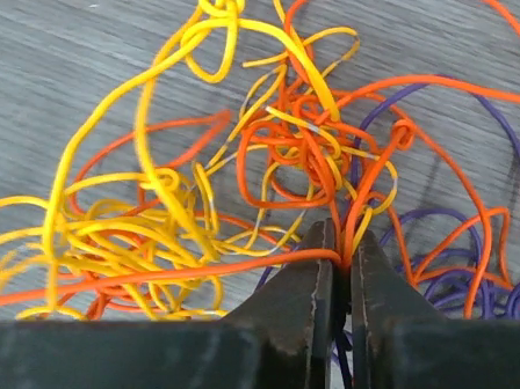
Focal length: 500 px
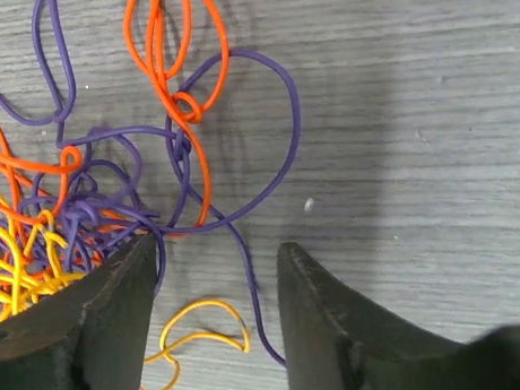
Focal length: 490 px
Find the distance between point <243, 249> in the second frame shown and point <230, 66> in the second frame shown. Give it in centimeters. ~5.7 cm
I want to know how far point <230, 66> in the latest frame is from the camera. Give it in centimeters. ~14.0 cm
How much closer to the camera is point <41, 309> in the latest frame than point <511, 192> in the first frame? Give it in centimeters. 6.4 cm
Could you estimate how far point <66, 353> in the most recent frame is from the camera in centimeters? ~6.8 cm
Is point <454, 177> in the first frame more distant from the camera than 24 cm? no
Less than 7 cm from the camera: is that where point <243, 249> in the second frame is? no
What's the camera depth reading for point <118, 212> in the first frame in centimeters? ~18.3 cm
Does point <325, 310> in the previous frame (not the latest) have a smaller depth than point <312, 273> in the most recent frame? yes
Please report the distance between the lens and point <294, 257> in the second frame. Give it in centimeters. ~12.6 cm
